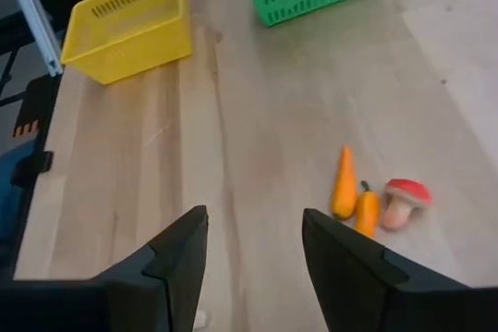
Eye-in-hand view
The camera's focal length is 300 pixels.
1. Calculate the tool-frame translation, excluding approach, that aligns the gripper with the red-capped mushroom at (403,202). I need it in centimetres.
right 10.3 and down 3.4
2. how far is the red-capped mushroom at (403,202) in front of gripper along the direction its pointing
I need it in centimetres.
8.0
